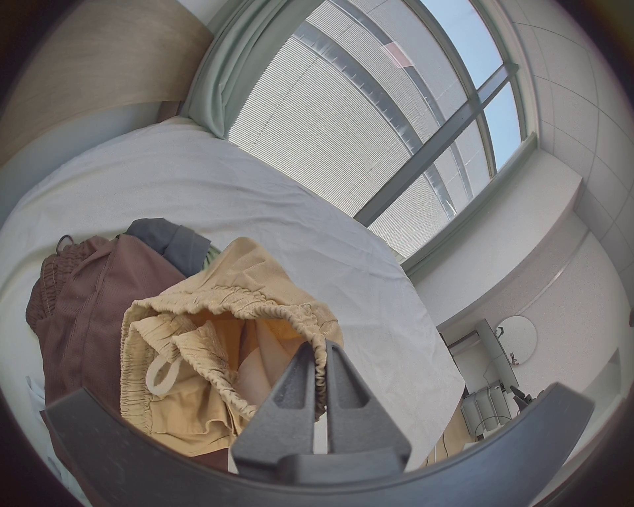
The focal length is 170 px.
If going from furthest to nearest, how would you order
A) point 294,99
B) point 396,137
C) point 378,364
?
1. point 396,137
2. point 294,99
3. point 378,364

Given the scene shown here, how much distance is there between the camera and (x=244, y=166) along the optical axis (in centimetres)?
70.9

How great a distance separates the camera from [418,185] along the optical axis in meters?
1.36

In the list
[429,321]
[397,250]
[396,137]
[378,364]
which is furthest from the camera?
[397,250]

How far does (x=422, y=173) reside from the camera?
1.28m

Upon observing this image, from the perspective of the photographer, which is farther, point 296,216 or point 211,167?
point 296,216

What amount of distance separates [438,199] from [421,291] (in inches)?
43.71

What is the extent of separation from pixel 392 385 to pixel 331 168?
1320 millimetres

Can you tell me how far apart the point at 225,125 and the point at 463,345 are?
330.1cm

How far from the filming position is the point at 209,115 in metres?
0.63

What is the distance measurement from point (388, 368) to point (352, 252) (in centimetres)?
55.9

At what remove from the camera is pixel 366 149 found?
3.786 feet

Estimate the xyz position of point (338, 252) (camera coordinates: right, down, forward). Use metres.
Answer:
(0.097, -0.007, 0.749)

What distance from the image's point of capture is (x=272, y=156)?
40.67 inches

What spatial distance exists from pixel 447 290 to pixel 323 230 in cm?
180.7

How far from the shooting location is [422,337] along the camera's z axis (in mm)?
740

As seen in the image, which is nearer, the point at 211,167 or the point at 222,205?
the point at 222,205

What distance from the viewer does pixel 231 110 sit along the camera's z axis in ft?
2.29

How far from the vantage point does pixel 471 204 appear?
4.948 ft

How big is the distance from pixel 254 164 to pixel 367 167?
91.3 cm

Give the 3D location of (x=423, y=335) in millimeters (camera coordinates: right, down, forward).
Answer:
(567, 435, 763)

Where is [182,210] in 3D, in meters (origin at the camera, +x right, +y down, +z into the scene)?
(-0.309, -0.100, 0.325)

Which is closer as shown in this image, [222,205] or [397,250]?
[222,205]
